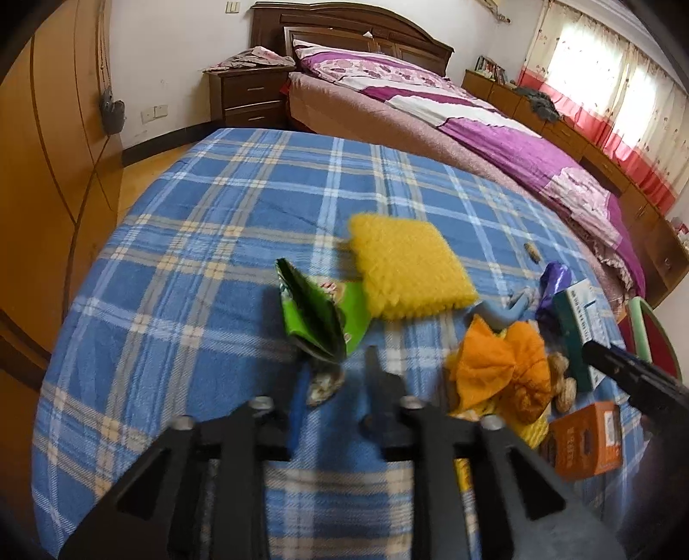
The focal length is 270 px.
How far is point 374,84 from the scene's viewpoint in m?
1.038

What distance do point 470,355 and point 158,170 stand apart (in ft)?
5.604

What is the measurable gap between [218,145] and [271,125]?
4.523ft

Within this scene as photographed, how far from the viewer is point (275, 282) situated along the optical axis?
0.160m

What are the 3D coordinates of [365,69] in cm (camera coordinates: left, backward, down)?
(-14.7, -122.6, -132.8)

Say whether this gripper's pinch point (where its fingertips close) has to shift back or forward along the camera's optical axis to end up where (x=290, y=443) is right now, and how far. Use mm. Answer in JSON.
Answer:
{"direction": "back", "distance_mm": 62}

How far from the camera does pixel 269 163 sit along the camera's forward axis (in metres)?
0.246

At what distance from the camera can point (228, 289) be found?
150 mm

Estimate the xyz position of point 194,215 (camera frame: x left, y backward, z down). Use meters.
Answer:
(0.118, -0.184, -0.056)

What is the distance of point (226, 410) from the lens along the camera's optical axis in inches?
4.30

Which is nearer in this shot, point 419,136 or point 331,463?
point 331,463

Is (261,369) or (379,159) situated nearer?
(261,369)

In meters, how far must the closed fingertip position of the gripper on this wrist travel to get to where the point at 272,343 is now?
0.037

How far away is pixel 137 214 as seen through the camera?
17.2 centimetres

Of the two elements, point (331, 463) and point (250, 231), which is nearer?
point (331, 463)

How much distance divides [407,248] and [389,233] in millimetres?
17

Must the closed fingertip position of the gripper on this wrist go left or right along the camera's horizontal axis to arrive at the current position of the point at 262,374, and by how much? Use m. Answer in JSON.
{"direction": "left", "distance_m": 0.039}

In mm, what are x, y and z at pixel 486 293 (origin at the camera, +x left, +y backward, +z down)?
(-114, -186, 7)

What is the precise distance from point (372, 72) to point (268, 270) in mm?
1706

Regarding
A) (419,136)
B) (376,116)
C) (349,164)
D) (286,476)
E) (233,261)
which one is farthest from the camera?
(376,116)

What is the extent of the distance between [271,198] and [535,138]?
6.210ft

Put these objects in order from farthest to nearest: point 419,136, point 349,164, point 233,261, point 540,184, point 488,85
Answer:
1. point 488,85
2. point 419,136
3. point 540,184
4. point 349,164
5. point 233,261

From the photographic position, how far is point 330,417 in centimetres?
11.7

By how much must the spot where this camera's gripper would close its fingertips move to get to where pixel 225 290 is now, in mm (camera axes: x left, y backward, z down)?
(70, -19, -31)

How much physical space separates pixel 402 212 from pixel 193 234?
0.177 metres

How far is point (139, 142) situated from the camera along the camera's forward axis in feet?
3.759

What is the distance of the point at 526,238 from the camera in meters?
0.256
